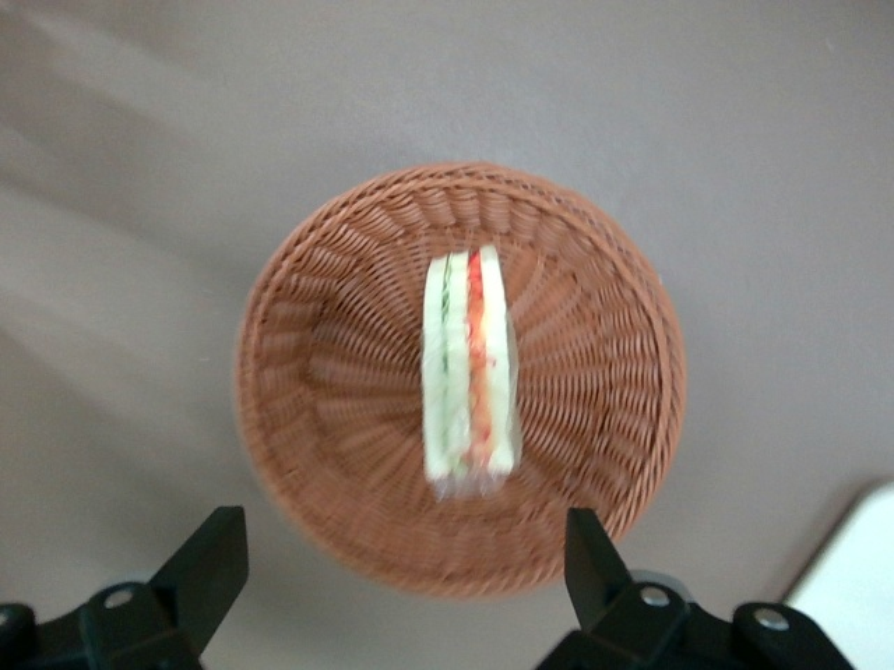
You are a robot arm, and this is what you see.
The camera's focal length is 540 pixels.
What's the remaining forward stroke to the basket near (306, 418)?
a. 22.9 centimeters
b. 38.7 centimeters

a

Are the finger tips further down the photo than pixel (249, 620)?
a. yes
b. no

b

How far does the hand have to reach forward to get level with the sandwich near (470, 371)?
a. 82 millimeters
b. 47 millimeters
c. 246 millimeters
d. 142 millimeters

d

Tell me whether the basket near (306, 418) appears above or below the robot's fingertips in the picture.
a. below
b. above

b

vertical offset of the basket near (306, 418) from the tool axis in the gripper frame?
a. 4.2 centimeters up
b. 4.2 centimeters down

b

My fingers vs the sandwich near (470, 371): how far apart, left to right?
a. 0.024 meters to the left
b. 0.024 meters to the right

b

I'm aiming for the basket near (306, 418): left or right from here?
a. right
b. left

b

